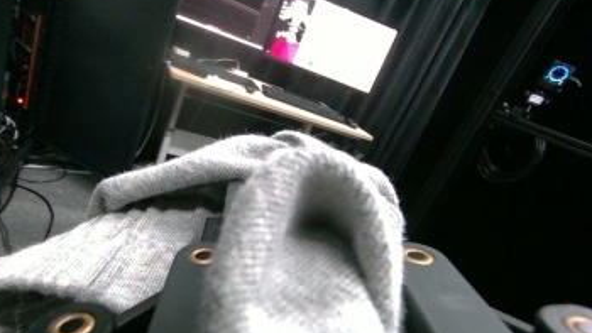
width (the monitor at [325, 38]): 12.2 inches
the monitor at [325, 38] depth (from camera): 70.9 inches
